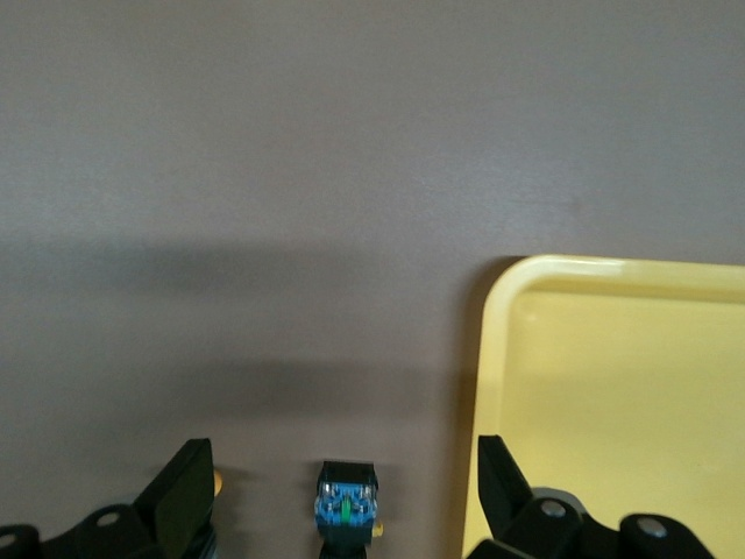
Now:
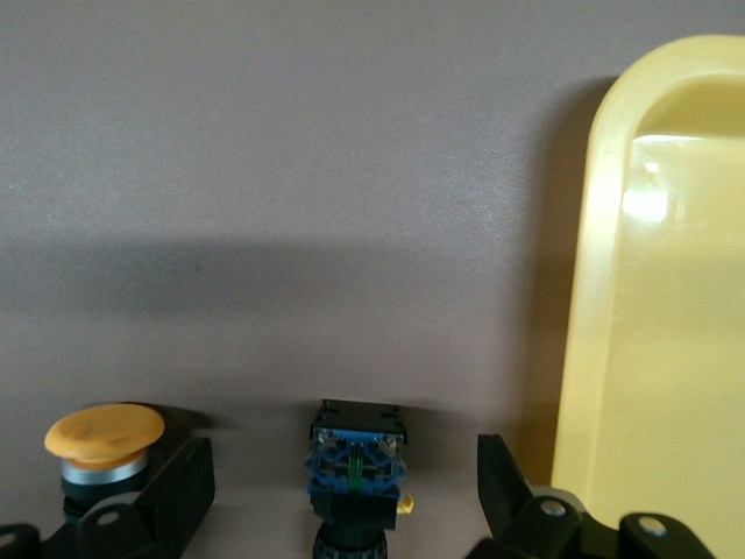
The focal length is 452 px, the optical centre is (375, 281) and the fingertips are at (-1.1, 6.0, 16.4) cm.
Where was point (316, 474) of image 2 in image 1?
[321, 512]
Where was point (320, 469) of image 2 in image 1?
[324, 509]
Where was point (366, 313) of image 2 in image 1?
[350, 405]
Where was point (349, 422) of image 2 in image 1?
[342, 477]
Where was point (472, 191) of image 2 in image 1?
[417, 329]
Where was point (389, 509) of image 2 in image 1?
[366, 534]
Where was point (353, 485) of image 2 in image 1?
[344, 519]
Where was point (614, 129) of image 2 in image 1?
[501, 298]
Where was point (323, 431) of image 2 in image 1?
[325, 483]
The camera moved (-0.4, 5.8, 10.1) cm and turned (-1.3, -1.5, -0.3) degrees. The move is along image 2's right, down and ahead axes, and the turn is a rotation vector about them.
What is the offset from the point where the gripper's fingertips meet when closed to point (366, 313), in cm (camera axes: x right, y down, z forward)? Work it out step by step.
In image 1: (350, 405)
Lens distortion: small
Without the rotation = (350, 405) rotated by (1.3, 1.5, 0.3) degrees = (361, 394)
Shift in y = 394 - 313 = 81 px
Pixels from centre = 394 - 281 = 113 px
Depth = (focal length * move down - pixels from centre * move ahead) / shift = (452 * 5.8 - 113 * 10.1) / 81 = (2621.6 - 1141.3) / 81 = 1480.3 / 81 = 18.3 cm
Right of the camera = (x - centre x) * depth / focal length = (366 - 375) * 18.3 / 452 = -0.4 cm
Down from the camera = (y - centre y) * depth / focal length = (313 - 281) * 18.3 / 452 = 1.3 cm
Offset = (right, down, depth) - fingertips = (-0.4, 1.3, 18.3) - (-1.1, 6.0, 16.4) = (0.7, -4.7, 1.9) cm
Between the fingers? no
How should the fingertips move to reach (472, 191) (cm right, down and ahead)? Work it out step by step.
In image 1: (417, 329)
Lens distortion: small
Without the rotation = (417, 329) rotated by (1.3, 1.5, 0.3) degrees = (429, 319)
Shift in y = 319 - 191 = 128 px
Pixels from centre = 319 - 281 = 38 px
Depth = (focal length * move down - pixels from centre * move ahead) / shift = (452 * 5.8 - 38 * 10.1) / 128 = (2621.6 - 383.8) / 128 = 2237.8 / 128 = 17.5 cm
Right of the camera = (x - centre x) * depth / focal length = (472 - 375) * 17.5 / 452 = 3.8 cm
Down from the camera = (y - centre y) * depth / focal length = (191 - 281) * 17.5 / 452 = -3.5 cm
Offset = (right, down, depth) - fingertips = (3.8, -3.5, 17.5) - (-1.1, 6.0, 16.4) = (4.9, -9.5, 1.1) cm
Between the fingers? no
